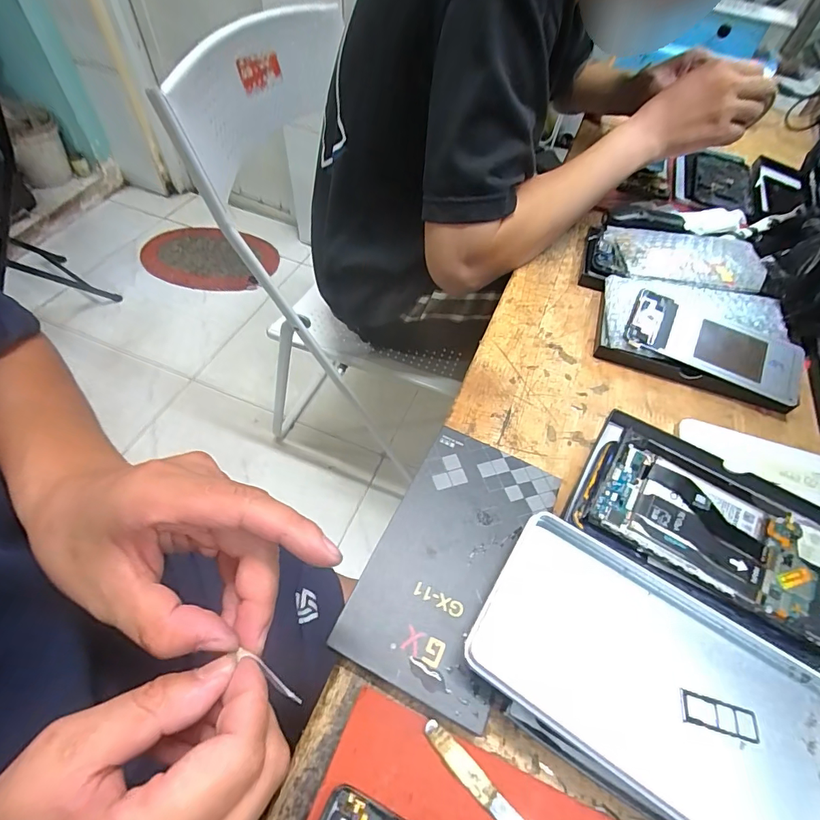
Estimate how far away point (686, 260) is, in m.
0.449
